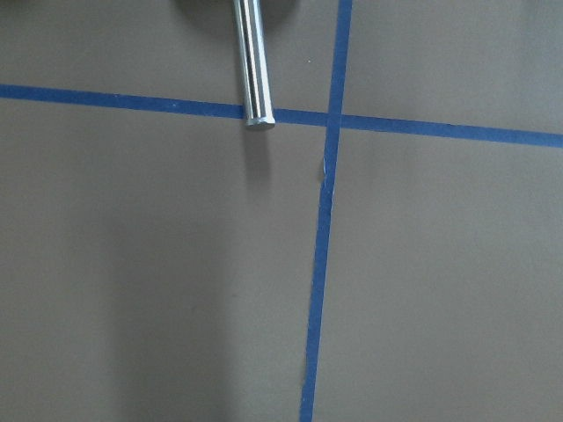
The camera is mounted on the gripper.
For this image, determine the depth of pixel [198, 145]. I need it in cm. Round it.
30 cm
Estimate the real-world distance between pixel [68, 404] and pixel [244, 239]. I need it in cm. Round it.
19 cm
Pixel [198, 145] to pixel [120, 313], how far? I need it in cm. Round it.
14 cm
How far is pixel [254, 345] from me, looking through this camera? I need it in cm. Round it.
31 cm
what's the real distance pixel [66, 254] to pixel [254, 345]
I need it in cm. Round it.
16 cm
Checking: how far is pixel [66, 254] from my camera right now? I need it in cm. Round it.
31 cm
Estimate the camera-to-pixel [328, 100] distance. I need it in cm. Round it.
30 cm
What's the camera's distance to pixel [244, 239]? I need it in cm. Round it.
31 cm
